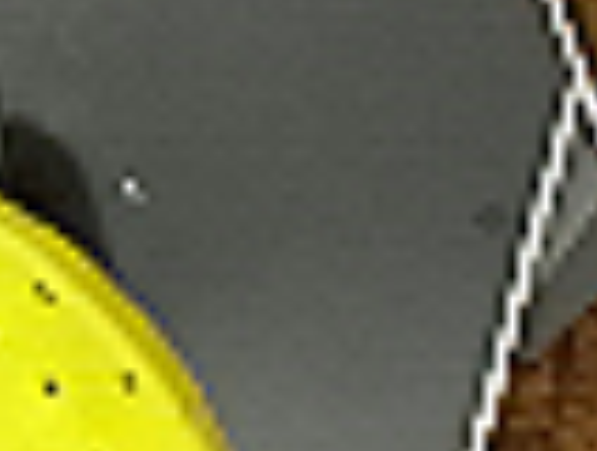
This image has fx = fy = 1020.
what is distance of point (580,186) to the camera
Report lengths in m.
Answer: 0.403 m.
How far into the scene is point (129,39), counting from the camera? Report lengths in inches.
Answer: 16.8 in.
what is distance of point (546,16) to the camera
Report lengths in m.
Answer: 0.400 m.
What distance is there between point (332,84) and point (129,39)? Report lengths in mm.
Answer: 88 mm.
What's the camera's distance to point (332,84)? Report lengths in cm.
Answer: 40.9 cm.
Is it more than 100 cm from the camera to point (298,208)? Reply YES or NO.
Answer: NO.
